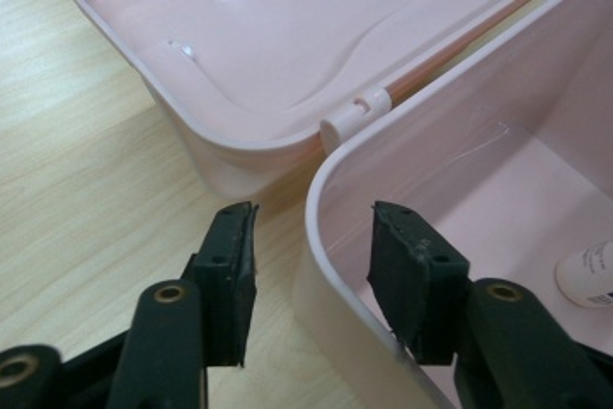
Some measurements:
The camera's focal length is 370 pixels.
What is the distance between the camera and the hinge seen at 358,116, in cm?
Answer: 9.9 cm.
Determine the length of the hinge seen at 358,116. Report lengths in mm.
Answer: 22 mm.
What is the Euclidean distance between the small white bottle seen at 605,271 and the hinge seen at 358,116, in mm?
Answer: 174 mm.
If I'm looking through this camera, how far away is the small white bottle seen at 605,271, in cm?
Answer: 18.4 cm.
